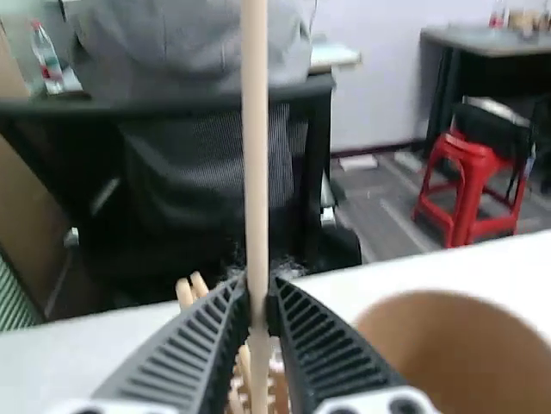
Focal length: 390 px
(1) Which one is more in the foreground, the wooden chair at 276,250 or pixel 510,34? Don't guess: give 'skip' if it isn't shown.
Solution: skip
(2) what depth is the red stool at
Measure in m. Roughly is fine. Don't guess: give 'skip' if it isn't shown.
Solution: 1.4 m.
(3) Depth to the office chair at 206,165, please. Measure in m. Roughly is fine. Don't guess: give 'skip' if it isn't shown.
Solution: 0.7 m.
